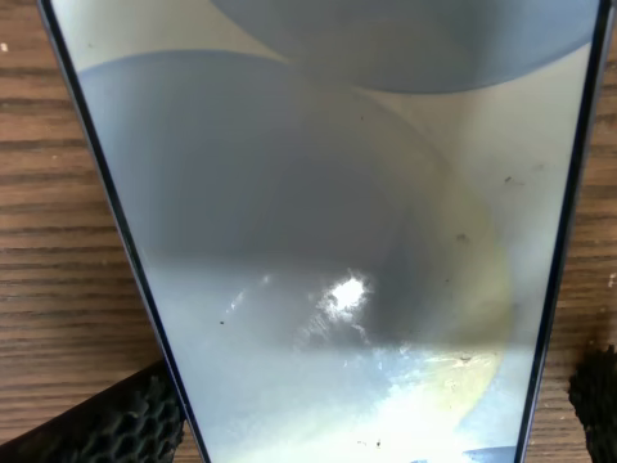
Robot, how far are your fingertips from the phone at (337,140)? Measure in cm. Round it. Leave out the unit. 6
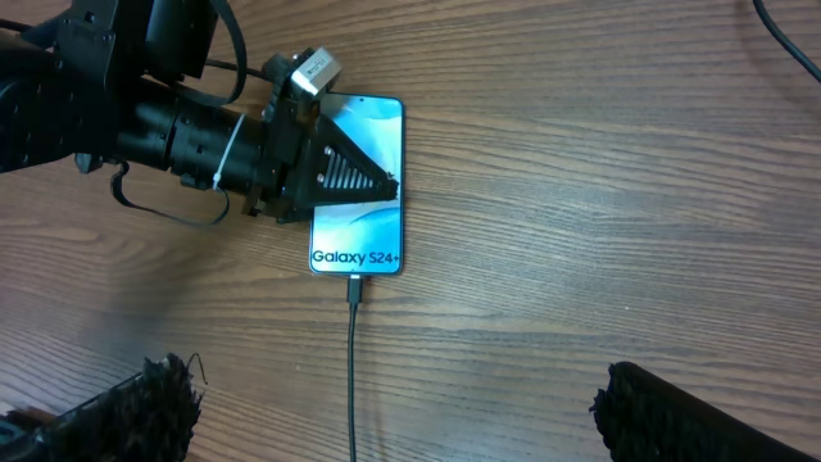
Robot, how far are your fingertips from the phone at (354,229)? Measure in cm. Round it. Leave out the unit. 26
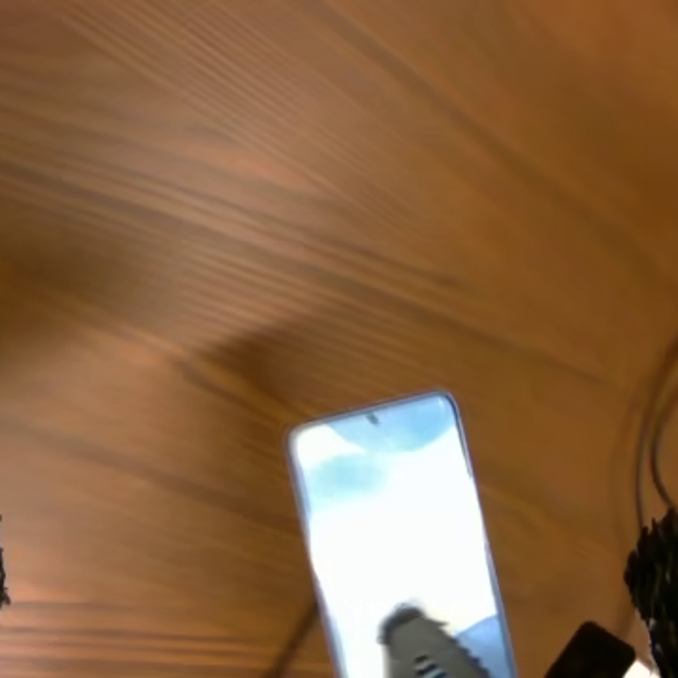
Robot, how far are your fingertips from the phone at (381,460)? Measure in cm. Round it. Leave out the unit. 14
